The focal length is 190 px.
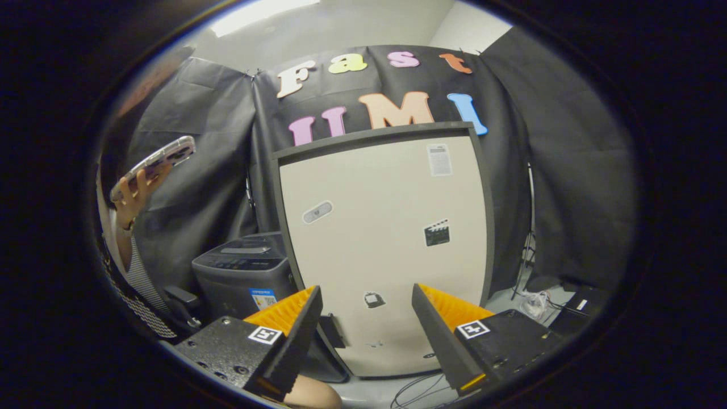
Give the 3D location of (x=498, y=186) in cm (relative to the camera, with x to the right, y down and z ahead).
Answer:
(60.6, -13.4, 69.9)

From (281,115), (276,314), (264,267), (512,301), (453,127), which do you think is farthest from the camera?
(281,115)

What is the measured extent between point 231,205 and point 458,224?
2.853 ft

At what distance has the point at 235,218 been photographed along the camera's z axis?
702 mm

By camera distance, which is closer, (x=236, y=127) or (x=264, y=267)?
(x=264, y=267)

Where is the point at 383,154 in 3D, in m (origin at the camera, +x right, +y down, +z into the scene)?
(0.021, -0.086, 0.230)

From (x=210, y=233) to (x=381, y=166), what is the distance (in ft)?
2.464

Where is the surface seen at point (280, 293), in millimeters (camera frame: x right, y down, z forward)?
(-163, 175, 290)

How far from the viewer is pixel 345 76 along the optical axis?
0.698 metres

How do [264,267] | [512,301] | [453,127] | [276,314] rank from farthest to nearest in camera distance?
1. [512,301]
2. [264,267]
3. [453,127]
4. [276,314]

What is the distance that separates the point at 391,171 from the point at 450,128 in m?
0.118

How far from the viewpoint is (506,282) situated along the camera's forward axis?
0.742 m

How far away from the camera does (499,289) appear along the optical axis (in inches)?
29.55

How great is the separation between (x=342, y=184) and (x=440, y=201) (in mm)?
131

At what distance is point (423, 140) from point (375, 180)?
92 mm

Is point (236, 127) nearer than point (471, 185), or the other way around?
point (471, 185)

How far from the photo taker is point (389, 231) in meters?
0.237

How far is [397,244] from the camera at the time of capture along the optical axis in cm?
23.7

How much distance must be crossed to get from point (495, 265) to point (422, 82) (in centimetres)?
111.4

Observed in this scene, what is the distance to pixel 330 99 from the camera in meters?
0.727

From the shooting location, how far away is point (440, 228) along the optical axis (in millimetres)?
233

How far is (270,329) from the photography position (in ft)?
0.216

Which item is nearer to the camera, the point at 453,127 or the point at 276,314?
the point at 276,314
